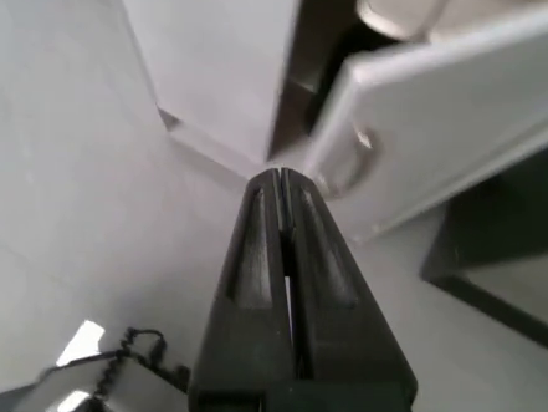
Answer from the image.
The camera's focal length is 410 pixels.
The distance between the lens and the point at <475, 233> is 30.0 inches.
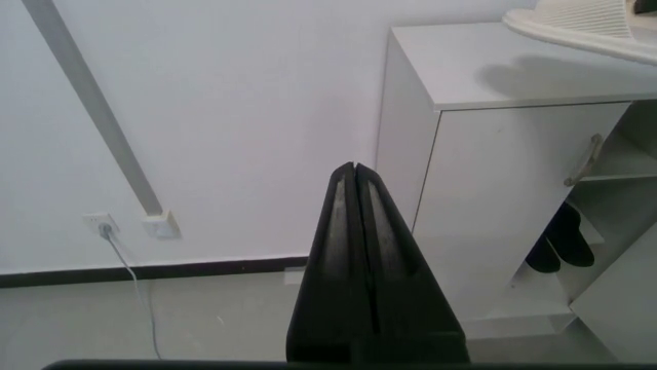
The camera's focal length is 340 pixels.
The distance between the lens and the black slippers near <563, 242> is 24.7 inches.
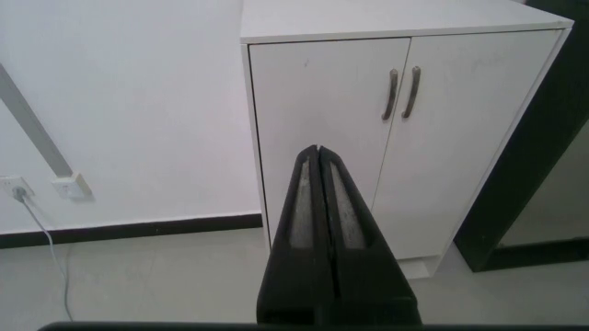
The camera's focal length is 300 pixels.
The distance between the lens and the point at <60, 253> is 34.6 inches.
